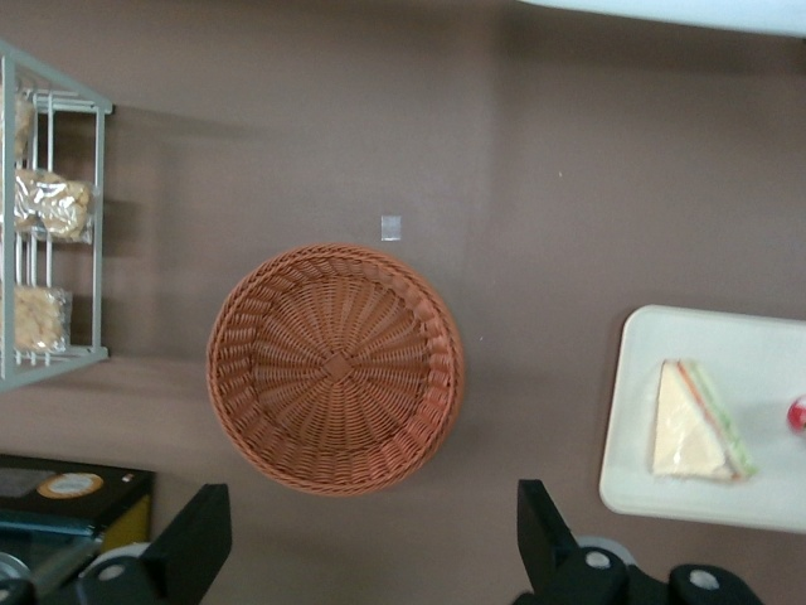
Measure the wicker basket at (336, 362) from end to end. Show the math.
True size ≈ 29.1 cm
Opposite edges: (208, 369), (462, 369)
Size in pixels = 462 - 208 = 254 px
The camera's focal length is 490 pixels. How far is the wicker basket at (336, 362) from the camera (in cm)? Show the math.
Depth = focal length × true size / size in pixels = 490 × 29.1 / 254 = 56.1 cm
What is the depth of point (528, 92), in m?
0.589
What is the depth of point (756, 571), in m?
0.637
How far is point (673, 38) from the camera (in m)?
0.584
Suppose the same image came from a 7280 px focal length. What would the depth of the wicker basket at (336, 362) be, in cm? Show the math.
Depth = focal length × true size / size in pixels = 7280 × 29.1 / 254 = 834.0 cm
